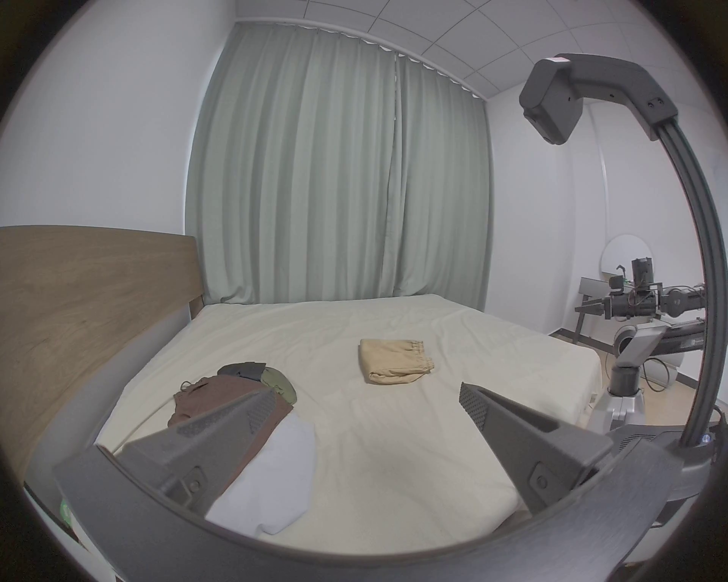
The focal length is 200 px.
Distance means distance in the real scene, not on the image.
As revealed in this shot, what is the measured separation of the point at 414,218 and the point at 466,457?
1.665m

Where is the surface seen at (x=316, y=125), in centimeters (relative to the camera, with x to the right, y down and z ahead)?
(-35.6, -125.0, 118.8)

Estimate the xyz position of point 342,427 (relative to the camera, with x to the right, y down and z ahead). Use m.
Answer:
(-0.050, 0.319, 0.403)

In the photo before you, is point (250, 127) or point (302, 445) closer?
point (302, 445)

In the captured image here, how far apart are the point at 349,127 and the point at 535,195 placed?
1.890 meters

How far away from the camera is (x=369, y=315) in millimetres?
1230

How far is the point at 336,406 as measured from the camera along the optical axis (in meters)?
0.472

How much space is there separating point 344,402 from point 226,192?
139.4 centimetres

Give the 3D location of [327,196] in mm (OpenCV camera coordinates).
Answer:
(-268, -700, 1342)

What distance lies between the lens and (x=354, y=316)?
1171 millimetres

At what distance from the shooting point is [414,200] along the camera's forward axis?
5.187 feet

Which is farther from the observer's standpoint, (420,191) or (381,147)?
(420,191)

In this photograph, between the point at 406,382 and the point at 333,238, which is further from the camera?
the point at 333,238

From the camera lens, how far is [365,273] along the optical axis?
1623 mm

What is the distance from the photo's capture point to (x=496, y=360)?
2.232ft

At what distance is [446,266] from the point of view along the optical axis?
188.3cm

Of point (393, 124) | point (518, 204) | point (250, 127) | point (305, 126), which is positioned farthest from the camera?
point (518, 204)

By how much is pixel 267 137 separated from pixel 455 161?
172.2cm

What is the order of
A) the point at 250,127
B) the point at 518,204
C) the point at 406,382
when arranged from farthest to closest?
the point at 518,204 > the point at 250,127 > the point at 406,382

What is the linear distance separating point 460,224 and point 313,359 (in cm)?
187.6

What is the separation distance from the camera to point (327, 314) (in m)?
1.189

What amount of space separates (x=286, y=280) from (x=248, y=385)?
3.359ft

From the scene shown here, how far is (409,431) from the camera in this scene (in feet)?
1.302
